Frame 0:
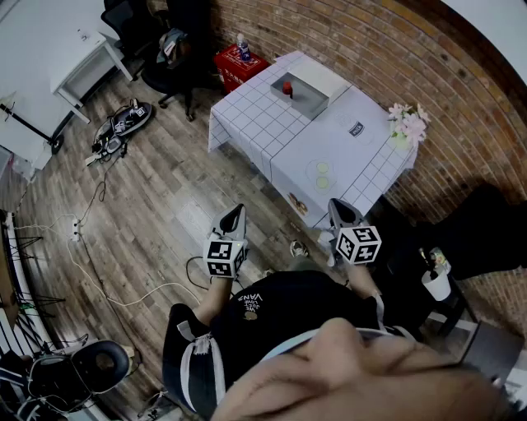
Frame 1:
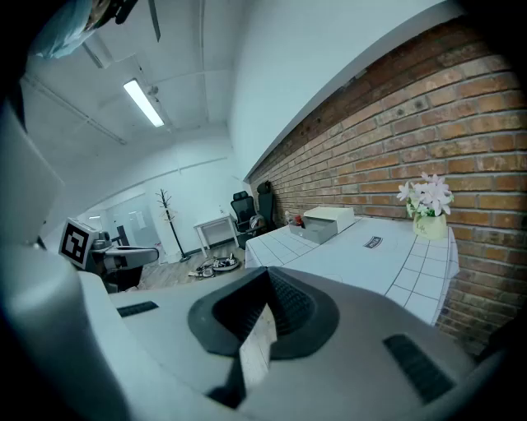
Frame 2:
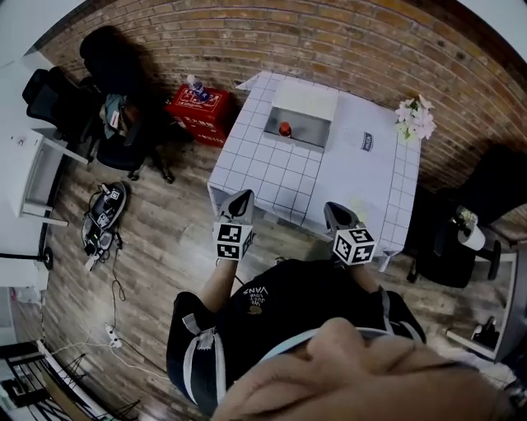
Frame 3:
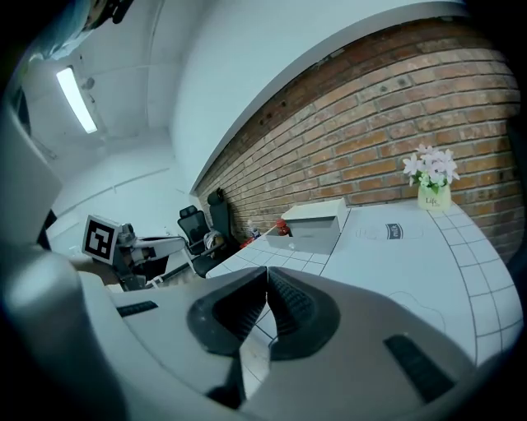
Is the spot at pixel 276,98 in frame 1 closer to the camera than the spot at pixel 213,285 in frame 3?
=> no
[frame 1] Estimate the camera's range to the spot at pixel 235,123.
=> around 2.02 meters
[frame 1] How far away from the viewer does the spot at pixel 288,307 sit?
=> around 0.07 meters
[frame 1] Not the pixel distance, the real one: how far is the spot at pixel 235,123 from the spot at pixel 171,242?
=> around 3.16 meters
